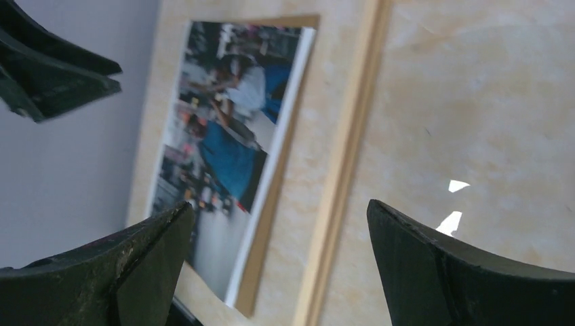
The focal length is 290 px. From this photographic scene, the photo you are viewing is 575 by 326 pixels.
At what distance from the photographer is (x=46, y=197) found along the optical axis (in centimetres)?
59.3

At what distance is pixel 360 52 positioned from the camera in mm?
314

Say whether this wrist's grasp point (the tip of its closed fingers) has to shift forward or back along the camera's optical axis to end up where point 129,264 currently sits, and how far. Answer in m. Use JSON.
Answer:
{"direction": "back", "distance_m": 0.061}

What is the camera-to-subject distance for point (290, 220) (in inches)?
14.34

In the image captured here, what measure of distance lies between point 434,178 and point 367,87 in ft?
0.378

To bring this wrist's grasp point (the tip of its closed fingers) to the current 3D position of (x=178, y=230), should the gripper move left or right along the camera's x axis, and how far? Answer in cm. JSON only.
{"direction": "left", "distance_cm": 4.3}

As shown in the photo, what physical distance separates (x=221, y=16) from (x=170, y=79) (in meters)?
0.168

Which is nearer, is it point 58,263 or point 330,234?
point 58,263

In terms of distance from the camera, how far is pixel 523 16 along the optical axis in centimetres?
22.7

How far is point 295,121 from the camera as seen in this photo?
1.195 ft

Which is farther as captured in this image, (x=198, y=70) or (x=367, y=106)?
(x=198, y=70)

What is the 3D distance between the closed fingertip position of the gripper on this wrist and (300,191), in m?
0.209

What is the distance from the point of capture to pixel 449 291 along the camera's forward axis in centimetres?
7.6

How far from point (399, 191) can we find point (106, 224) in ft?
2.269

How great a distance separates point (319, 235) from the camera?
337mm

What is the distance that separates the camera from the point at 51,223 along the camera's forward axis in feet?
2.009

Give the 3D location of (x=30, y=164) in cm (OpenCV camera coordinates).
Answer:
(-49.8, -0.1, 56.1)

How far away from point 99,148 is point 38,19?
25.6 centimetres

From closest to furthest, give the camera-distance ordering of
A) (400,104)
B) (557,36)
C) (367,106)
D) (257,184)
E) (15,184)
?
(557,36), (400,104), (367,106), (257,184), (15,184)

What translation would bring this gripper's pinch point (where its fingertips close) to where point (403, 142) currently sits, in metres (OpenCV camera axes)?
(0.115, -0.042, 0.133)

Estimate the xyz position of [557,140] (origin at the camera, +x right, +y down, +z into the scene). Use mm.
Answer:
(197, -18, 211)

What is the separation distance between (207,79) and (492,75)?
39.0cm

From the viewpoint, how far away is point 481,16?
0.245 meters

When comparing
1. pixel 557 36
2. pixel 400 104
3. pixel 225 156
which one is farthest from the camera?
pixel 225 156

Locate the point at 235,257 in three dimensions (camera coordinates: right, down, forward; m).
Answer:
(-0.074, 0.132, 0.418)

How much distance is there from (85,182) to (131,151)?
116 millimetres

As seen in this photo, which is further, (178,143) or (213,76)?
(178,143)
